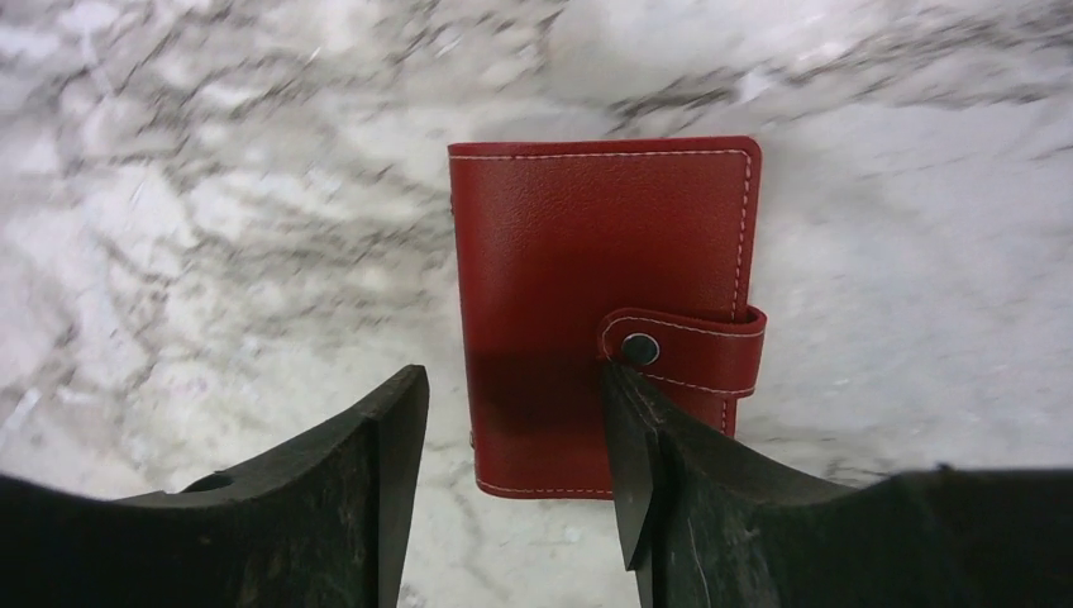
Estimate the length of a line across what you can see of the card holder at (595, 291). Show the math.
Real size ≈ 7.7 cm
Edge pixels: (462, 324), (764, 313)
Apparent size = √((764 - 462)² + (324 - 313)²) = 302 px
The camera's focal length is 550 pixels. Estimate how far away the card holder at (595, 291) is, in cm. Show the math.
Depth = focal length × real size / apparent size = 550 × 7.7 / 302 = 14.0 cm
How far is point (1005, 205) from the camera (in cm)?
12.6
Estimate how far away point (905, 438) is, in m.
0.151
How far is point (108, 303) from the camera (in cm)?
20.1
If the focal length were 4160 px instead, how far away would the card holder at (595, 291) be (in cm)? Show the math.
Depth = focal length × real size / apparent size = 4160 × 7.7 / 302 = 106.1 cm
